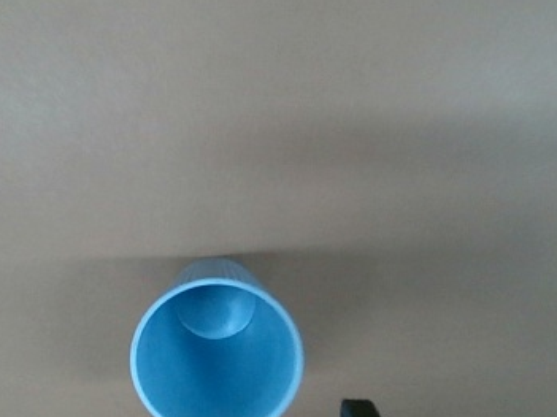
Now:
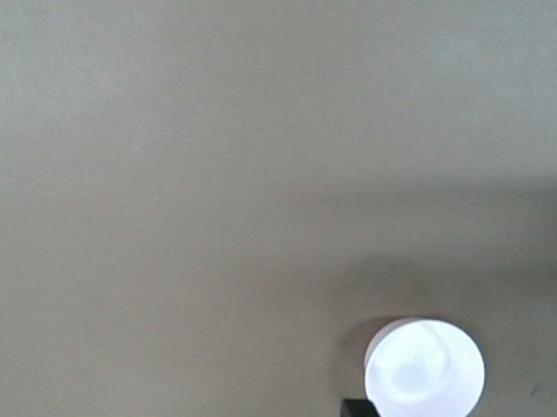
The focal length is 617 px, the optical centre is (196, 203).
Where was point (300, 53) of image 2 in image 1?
[402, 182]
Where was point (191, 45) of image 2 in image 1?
[233, 172]
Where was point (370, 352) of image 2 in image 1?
out of view
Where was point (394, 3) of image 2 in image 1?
[549, 106]
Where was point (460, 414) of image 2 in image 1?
out of view
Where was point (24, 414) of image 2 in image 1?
out of view
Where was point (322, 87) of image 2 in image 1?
[435, 234]
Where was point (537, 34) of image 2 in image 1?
out of view
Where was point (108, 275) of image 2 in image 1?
out of view
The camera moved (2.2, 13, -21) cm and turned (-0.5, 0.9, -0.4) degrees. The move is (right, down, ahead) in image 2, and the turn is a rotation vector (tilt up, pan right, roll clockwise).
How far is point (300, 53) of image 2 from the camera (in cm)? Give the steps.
Same point in image 1: (402, 182)
Lens distortion: small
Corrected for the turn = (402, 182) rotated by (0.5, -0.9, 0.4) degrees = (392, 178)
Disparity in y = 178 - 53 = 125 px
Pixels from centre = 178 - 203 = -25 px
Depth = (focal length · move down - pixels from centre · move ahead) / disparity = (617 · 13 - (-25) · (-21)) / 125 = (8021 - 525) / 125 = 7496 / 125 = 60.0 cm
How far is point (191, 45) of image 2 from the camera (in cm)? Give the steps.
Same point in image 1: (233, 172)
Lens distortion: small
Corrected for the turn = (233, 172) rotated by (0.5, -0.9, 0.4) degrees = (224, 167)
Disparity in y = 167 - 45 = 122 px
Pixels from centre = 167 - 203 = -36 px
Depth = (focal length · move down - pixels from centre · move ahead) / disparity = (617 · 13 - (-36) · (-21)) / 122 = (8021 - 756) / 122 = 7265 / 122 = 59.5 cm
